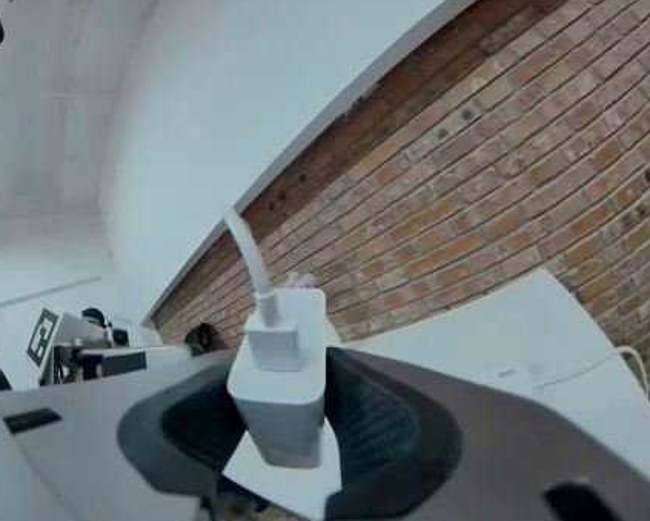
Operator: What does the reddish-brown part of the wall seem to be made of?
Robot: Brick
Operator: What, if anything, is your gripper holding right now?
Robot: It is holding a white power adapter with a cable plugged into it.
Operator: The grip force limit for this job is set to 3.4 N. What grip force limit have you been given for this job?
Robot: 3.4 N
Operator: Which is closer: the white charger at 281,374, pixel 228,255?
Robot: white charger at 281,374
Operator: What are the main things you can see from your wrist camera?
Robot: Gripper fingers, charger with cable, white table, wall
